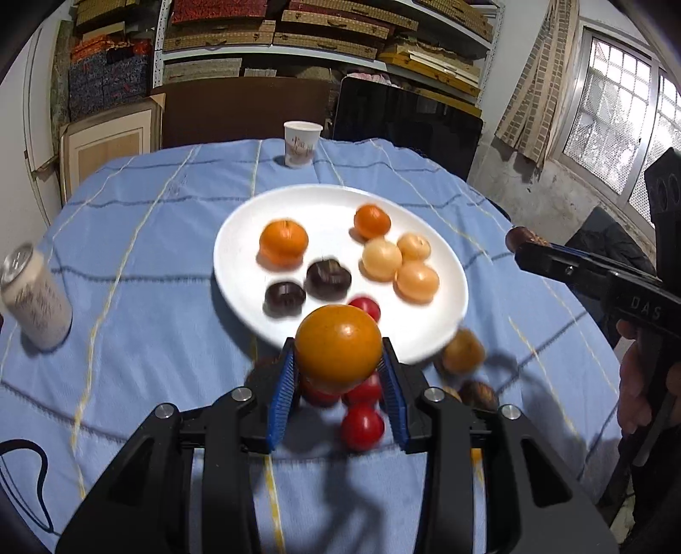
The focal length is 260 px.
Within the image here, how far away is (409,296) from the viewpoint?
0.25m

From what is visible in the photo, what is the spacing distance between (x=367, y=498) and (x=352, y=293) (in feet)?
0.59

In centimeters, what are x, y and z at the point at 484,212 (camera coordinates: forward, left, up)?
(47.2, -31.0, 14.3)

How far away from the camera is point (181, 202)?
32.3cm

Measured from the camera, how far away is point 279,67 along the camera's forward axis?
0.98m

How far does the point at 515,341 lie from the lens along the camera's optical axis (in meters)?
0.25

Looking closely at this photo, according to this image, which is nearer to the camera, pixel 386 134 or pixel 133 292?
pixel 133 292

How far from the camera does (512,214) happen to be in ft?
4.48

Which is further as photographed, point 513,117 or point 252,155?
point 513,117

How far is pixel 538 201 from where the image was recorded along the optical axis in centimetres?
115.5

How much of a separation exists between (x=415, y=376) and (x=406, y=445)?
3.0cm

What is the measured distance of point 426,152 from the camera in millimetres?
1375

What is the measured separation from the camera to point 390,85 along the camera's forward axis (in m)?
1.14

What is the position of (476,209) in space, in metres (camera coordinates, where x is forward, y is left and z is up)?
(0.477, -0.293, 0.148)

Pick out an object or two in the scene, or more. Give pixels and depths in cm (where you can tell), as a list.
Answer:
- white plate (247, 239): 26.5 cm
- paper cup (300, 143): 42.4 cm
- drink can (36, 298)

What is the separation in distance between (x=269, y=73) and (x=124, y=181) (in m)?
1.04

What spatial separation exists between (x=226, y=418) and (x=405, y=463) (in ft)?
0.50

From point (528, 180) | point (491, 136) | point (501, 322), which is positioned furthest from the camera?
point (491, 136)
